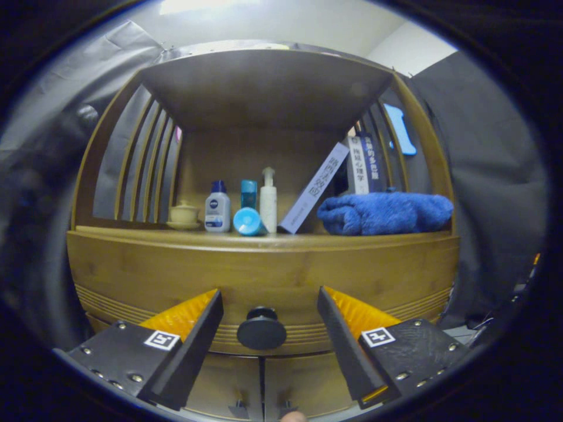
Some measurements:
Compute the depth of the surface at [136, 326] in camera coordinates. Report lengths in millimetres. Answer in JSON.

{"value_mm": 59}

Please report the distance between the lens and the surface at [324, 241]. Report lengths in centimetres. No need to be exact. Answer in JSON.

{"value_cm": 17}

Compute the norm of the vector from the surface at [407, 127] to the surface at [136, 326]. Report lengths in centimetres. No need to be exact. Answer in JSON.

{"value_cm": 107}

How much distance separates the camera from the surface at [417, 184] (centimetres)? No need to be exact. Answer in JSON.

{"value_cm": 65}

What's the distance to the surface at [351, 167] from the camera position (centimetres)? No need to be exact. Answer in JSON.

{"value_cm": 39}

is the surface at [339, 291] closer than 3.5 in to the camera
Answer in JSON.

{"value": false}

